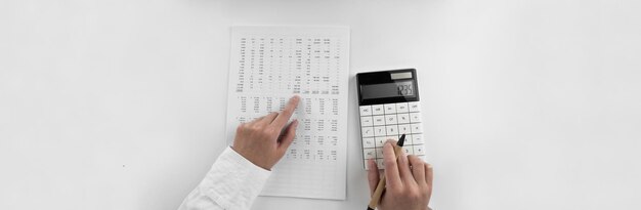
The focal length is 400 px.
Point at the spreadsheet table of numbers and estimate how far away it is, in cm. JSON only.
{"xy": [315, 111], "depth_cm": 69.9}
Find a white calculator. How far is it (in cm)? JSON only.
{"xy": [389, 113], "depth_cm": 67.9}
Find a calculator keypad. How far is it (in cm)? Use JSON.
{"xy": [391, 129], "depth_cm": 68.0}
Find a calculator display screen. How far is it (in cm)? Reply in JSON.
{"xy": [387, 90], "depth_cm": 68.1}
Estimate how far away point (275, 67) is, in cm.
70.7
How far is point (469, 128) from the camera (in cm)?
68.9
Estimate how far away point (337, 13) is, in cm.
70.2
